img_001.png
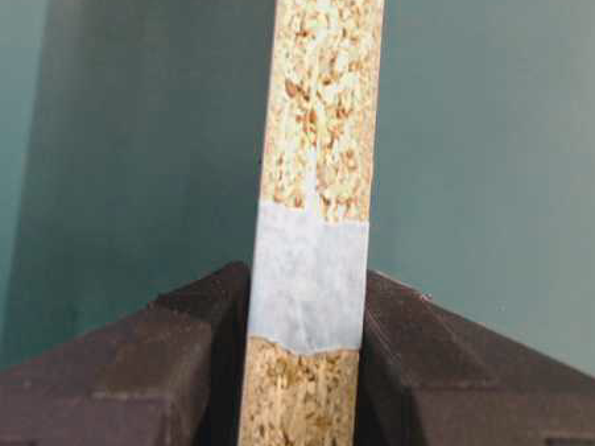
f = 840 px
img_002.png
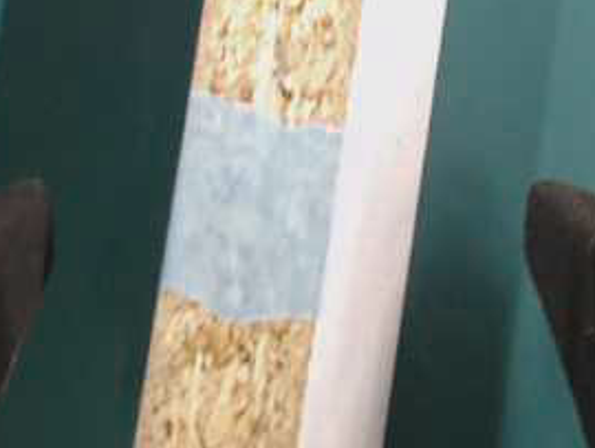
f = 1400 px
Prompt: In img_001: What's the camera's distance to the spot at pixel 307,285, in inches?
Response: The depth is 4.4 inches.

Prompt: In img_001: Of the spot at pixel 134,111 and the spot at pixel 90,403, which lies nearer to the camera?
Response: The closer one is the spot at pixel 90,403.

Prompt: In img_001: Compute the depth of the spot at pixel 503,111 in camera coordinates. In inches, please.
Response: The depth is 5.8 inches.

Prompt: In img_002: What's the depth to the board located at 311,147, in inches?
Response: 5.2 inches.

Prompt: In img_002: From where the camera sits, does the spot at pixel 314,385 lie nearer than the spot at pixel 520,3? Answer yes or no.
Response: yes

